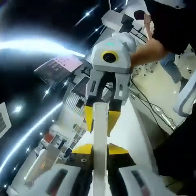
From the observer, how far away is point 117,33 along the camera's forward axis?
0.432 ft

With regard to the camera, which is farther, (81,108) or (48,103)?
(81,108)

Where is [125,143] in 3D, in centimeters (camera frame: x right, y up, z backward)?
(7.6, -12.4, -20.6)

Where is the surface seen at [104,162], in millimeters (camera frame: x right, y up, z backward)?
(7, -69, -75)

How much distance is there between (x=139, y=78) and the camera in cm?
259.7

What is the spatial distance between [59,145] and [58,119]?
1.818 metres

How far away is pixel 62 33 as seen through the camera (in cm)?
212.5

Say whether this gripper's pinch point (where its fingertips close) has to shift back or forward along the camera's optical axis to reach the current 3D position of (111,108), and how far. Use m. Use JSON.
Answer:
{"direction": "forward", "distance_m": 0.026}

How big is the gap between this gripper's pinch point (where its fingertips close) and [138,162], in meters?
0.105

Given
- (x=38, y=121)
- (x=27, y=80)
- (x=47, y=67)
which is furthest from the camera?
(x=38, y=121)

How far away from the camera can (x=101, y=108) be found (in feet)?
0.336

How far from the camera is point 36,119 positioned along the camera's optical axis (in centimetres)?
321.7

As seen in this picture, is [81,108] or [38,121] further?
[81,108]

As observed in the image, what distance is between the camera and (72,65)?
1.000 m

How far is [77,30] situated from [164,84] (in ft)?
11.327

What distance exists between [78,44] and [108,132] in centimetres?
417.5

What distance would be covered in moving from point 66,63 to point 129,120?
99.8 centimetres

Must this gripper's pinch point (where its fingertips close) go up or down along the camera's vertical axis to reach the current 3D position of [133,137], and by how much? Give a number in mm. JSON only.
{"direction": "down", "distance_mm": 43}

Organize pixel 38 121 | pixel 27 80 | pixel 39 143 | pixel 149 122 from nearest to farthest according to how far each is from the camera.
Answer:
1. pixel 149 122
2. pixel 27 80
3. pixel 38 121
4. pixel 39 143

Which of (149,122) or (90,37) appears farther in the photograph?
(90,37)

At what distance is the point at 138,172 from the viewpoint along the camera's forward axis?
4.1 cm

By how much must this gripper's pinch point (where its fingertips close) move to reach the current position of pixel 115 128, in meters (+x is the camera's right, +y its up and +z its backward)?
(0.069, -0.065, -0.203)

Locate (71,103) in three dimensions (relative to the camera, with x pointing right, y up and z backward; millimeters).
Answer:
(-1719, -316, -5344)

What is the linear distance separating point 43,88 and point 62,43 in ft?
6.132

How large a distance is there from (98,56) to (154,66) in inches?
97.10

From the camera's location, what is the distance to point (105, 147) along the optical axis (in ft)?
0.269

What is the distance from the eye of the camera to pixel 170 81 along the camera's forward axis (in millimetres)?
1078
